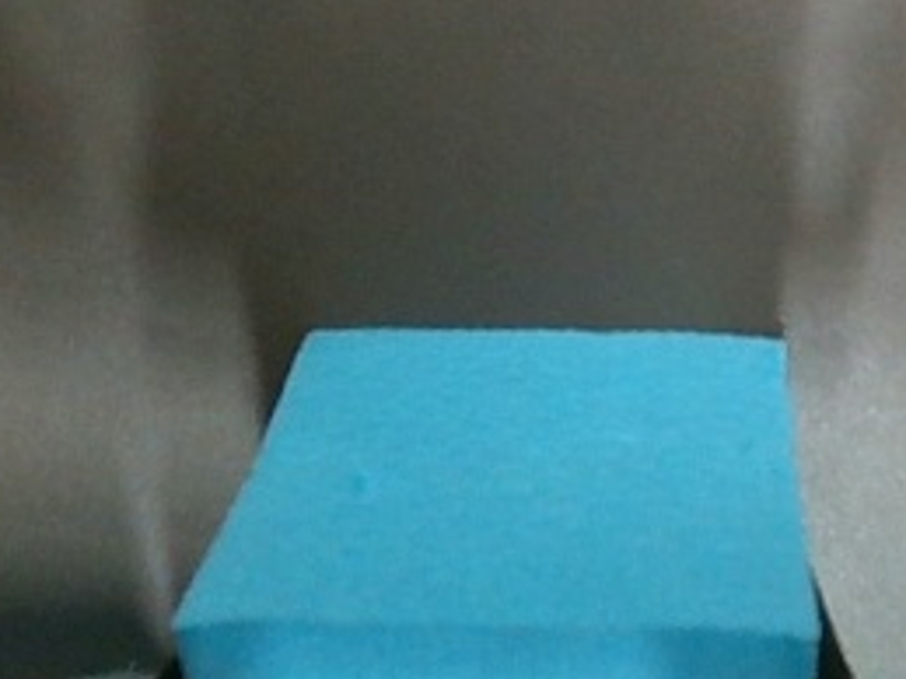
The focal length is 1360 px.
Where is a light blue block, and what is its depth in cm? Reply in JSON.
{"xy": [501, 607], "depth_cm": 11.8}
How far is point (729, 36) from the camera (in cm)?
15.4
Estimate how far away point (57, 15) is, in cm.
15.5
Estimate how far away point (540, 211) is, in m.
0.162
